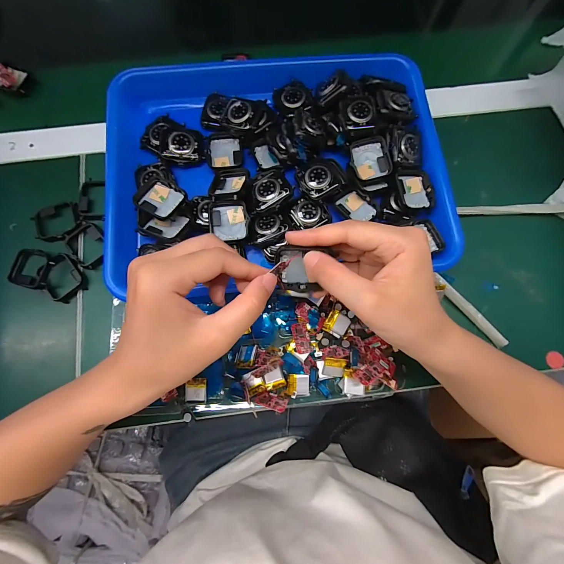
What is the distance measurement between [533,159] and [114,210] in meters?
0.438

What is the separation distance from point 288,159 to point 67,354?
0.990 ft

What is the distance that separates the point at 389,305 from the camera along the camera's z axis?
17.4 centimetres

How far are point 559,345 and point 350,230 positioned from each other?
0.270 meters

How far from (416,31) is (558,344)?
1910 millimetres

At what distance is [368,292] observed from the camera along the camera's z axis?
17.5 centimetres

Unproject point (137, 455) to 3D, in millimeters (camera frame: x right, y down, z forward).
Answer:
(-371, 445, 731)

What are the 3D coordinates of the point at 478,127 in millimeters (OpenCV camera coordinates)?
(223, -176, 323)

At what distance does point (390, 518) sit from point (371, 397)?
9.0 centimetres

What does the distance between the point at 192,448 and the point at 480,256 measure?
1.537 feet

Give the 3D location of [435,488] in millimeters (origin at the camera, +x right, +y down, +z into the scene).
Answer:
(174, 234, 323)

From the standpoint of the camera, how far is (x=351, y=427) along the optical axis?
1.140ft

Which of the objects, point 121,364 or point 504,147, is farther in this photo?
point 504,147

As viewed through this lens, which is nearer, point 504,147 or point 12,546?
point 12,546

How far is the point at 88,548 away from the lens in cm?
72.0

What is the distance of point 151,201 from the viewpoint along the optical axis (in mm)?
264

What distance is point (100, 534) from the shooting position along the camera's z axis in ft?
2.289

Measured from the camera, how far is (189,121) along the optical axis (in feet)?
1.001

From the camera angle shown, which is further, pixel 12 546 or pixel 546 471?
pixel 546 471

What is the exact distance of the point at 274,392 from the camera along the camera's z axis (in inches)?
10.26

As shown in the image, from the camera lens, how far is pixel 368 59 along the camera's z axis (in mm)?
305

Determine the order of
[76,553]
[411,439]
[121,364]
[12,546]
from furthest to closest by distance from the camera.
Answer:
1. [76,553]
2. [411,439]
3. [12,546]
4. [121,364]

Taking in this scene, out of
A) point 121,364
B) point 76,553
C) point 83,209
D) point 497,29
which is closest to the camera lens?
point 121,364
